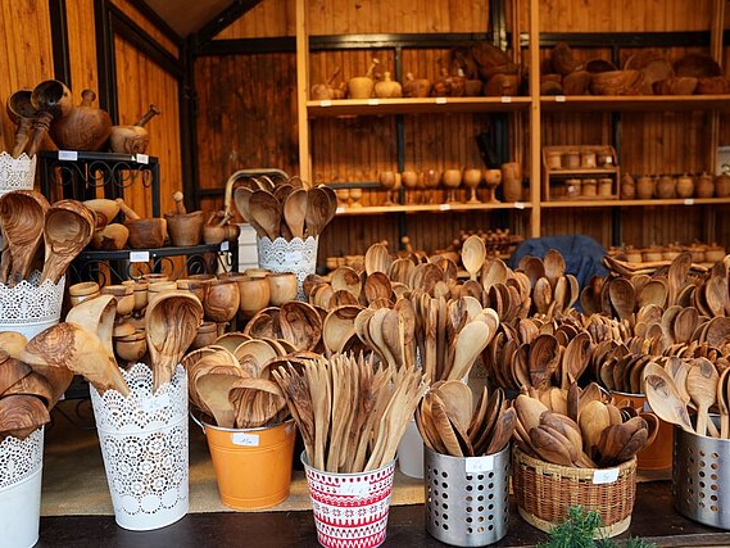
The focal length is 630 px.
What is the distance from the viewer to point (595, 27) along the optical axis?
4.33m

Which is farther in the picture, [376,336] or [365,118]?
[365,118]

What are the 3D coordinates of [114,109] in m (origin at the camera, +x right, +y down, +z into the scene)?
(-1.16, -0.76, 2.90)

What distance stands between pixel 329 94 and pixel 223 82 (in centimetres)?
105

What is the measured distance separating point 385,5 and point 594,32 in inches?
56.5

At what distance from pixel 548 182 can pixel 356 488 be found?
10.7ft

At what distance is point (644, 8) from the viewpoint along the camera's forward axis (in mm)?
4354

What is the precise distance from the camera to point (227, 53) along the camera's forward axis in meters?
4.19

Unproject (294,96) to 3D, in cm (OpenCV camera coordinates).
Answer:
(-48, -119, 424)

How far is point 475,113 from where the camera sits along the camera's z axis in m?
4.23

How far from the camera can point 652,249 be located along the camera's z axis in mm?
3820

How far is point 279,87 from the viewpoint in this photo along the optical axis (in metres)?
4.24

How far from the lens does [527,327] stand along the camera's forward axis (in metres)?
1.13

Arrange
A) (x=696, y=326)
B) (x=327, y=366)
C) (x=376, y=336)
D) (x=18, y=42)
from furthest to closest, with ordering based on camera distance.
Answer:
(x=18, y=42) → (x=696, y=326) → (x=376, y=336) → (x=327, y=366)

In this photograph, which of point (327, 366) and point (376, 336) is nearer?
point (327, 366)

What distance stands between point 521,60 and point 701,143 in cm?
139

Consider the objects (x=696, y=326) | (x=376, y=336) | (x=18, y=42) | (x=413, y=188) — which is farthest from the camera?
(x=413, y=188)

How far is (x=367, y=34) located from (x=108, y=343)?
374 centimetres

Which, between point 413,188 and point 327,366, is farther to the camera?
point 413,188

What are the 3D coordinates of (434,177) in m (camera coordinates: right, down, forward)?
(0.42, -0.59, 3.87)

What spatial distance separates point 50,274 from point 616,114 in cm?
402

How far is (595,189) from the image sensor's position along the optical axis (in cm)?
386

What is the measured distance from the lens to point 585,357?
42.4 inches
